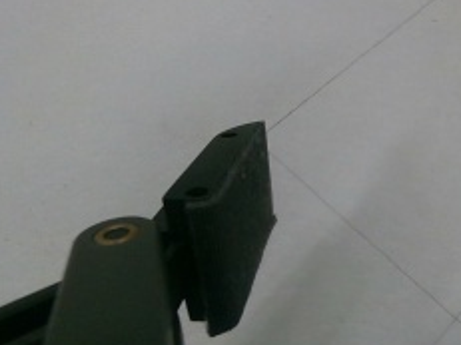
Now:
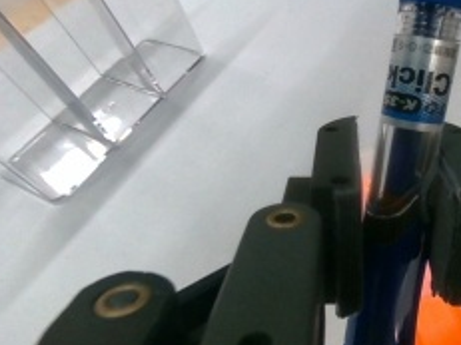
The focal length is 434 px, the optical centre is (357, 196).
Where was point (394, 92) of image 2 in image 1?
moved
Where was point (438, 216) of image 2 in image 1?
on the gripper
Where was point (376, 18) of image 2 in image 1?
out of view
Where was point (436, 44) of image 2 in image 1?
moved
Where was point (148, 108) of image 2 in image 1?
out of view
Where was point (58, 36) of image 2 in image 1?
out of view
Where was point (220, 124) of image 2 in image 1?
out of view
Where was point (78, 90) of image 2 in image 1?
out of view
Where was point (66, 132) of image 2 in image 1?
out of view
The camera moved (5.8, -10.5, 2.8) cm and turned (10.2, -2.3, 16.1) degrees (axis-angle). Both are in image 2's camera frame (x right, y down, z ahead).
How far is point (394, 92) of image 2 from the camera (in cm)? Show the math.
Match in image 1: it moved, so can't triangulate
Depth by eye ≈ 8.7 cm
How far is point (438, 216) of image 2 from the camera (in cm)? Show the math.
Match in image 1: it moves with the camera, so can't triangulate
Depth by eye ≈ 8.9 cm
